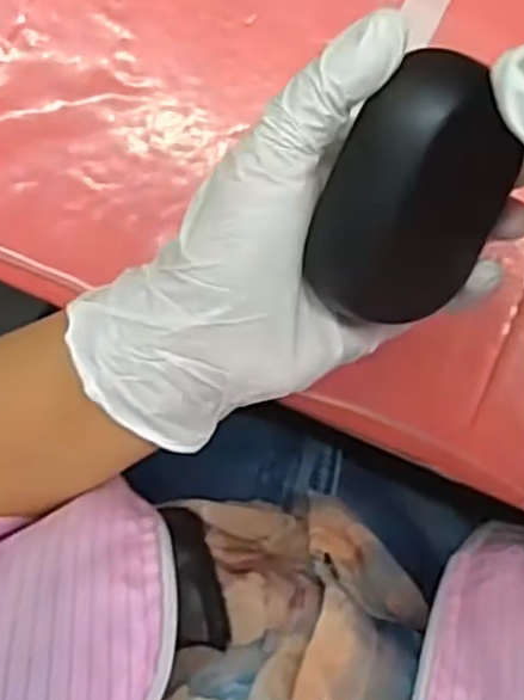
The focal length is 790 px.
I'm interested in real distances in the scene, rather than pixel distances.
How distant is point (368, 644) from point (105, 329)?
134mm

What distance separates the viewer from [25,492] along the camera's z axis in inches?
11.67

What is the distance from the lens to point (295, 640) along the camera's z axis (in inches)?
10.40

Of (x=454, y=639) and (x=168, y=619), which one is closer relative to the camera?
(x=168, y=619)

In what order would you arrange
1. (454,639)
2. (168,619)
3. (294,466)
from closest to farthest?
1. (168,619)
2. (454,639)
3. (294,466)

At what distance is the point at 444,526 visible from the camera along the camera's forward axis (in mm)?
475

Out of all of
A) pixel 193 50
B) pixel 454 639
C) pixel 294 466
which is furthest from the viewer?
pixel 294 466

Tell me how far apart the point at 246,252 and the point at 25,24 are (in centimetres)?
20.1

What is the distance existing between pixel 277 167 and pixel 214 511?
0.175m

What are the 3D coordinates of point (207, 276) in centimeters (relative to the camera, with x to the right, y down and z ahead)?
(-1.6, -2.3, 23.4)

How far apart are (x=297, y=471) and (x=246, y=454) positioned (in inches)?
1.11

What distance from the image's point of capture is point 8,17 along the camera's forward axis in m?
0.353

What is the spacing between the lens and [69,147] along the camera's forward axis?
0.359 metres

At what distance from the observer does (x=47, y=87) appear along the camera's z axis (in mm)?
355

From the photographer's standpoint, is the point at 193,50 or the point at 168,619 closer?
the point at 168,619

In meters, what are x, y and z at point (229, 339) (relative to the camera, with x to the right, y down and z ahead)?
(-0.009, -0.005, 0.244)

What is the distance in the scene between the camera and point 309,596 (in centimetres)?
27.6

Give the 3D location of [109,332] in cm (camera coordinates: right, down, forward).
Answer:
(-4.8, -0.7, 25.4)

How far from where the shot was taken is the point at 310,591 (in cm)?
27.8

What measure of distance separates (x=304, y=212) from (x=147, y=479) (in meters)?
0.204

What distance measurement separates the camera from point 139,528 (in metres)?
0.283

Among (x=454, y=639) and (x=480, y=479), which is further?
(x=480, y=479)

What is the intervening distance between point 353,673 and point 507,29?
288 mm
